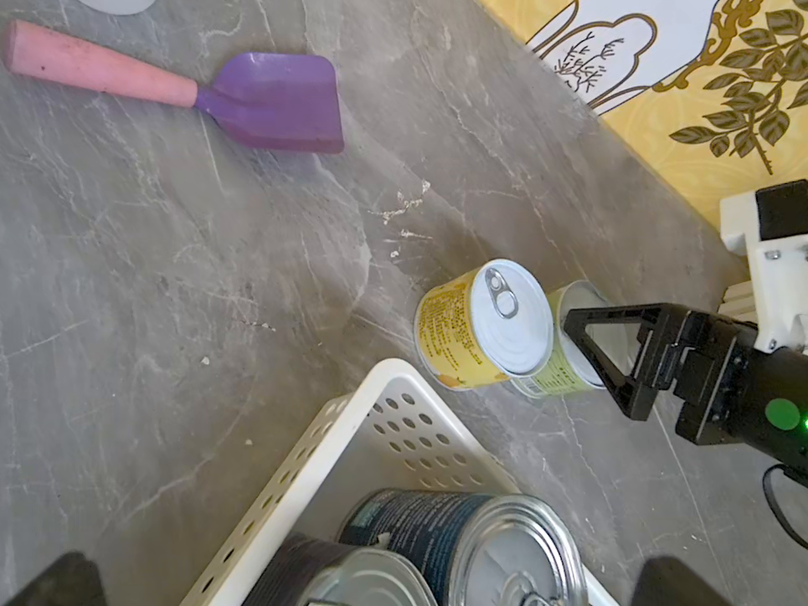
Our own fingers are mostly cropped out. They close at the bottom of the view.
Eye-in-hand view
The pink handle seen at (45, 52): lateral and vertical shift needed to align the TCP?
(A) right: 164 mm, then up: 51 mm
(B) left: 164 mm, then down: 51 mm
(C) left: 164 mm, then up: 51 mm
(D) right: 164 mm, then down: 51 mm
(C)
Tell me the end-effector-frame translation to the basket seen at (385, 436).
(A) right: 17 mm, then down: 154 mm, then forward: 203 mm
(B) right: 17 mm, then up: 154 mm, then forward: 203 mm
(A)
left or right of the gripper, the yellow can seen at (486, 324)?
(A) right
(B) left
(A)
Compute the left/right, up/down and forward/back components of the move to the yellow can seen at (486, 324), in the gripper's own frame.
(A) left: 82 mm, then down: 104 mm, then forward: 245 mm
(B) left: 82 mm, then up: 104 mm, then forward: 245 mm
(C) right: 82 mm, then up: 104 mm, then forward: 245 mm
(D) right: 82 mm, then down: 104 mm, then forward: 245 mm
(D)
